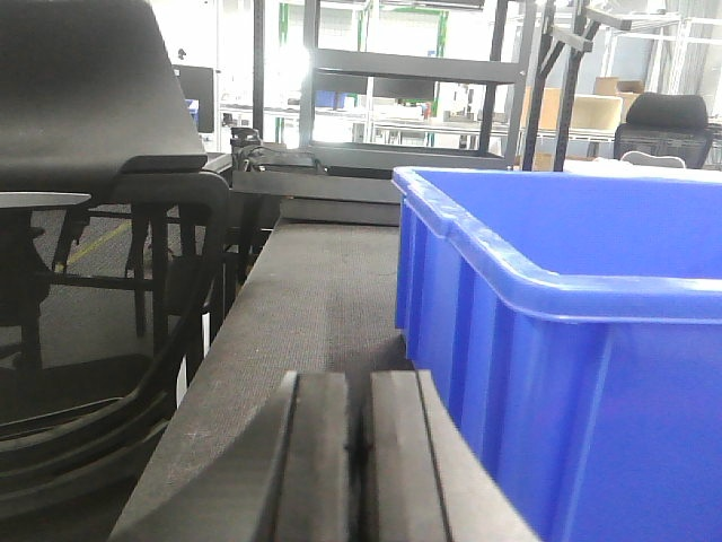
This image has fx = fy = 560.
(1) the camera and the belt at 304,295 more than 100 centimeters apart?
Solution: No
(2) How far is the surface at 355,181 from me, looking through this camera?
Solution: 99.6 centimeters, roughly.
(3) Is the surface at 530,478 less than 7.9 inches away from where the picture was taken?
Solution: No
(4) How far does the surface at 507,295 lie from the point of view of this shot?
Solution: Close to 23.5 centimeters.
